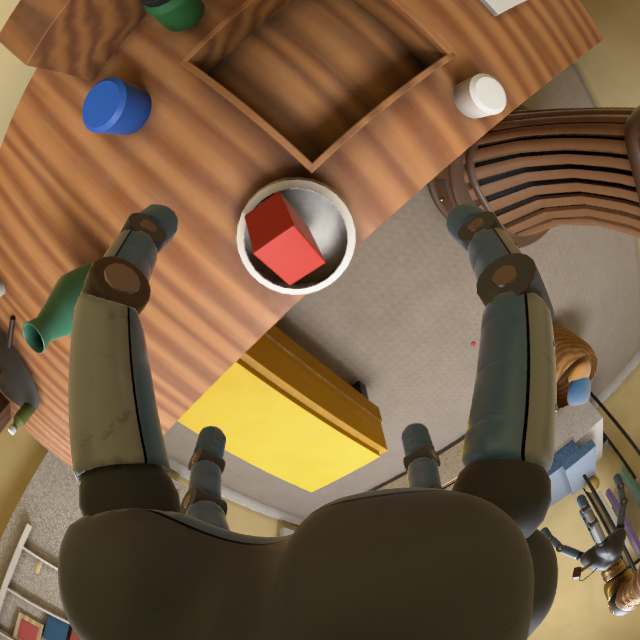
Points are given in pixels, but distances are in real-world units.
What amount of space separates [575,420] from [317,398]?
1712 mm

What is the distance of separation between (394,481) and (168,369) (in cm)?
219.1

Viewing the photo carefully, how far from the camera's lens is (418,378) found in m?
1.62

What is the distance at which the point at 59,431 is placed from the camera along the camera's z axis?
573 millimetres

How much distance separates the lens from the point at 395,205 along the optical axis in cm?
35.3

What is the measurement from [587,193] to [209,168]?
981mm

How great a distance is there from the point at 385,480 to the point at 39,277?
251.5 cm

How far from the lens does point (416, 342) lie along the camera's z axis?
4.923ft

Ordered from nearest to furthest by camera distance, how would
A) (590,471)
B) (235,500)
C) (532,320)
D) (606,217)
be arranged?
1. (532,320)
2. (606,217)
3. (590,471)
4. (235,500)

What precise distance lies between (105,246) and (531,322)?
1.623 feet

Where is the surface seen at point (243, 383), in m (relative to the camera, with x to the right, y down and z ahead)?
(-0.262, 0.217, 0.966)

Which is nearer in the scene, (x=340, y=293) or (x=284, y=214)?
(x=284, y=214)

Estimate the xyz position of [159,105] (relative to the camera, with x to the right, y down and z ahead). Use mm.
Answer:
(-209, -280, 271)

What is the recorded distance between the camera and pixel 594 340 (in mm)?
1586

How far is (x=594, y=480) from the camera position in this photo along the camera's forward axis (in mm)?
1278

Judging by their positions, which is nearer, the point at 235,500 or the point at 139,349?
the point at 139,349

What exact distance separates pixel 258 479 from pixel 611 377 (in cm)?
344.0

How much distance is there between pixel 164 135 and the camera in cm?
29.2

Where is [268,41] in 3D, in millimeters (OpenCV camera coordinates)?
(-62, -338, 239)

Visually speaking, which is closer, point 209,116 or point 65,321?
point 65,321

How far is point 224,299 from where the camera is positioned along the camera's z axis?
408 millimetres

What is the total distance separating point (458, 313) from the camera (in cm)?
142.7

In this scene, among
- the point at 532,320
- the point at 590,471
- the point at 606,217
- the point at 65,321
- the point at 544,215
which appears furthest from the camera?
the point at 590,471
